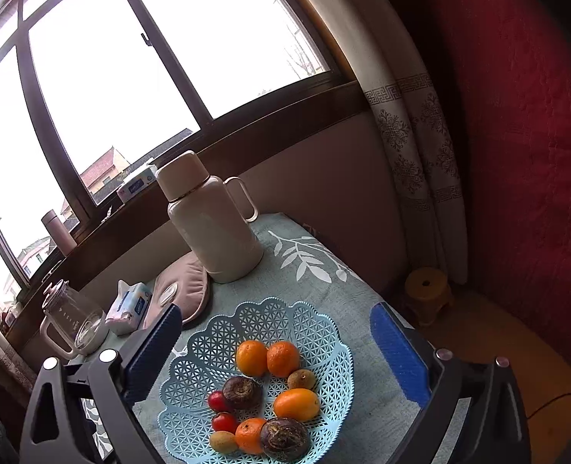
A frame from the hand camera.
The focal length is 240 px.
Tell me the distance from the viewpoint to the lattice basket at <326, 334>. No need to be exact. 22 cm.
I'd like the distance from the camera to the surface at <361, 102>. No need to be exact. 71 cm.
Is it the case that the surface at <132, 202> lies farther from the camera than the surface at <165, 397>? Yes.
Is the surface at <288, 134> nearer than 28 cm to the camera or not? No.
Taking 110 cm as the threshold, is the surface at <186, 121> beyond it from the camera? No.
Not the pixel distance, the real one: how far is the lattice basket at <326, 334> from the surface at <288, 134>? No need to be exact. 60 cm.
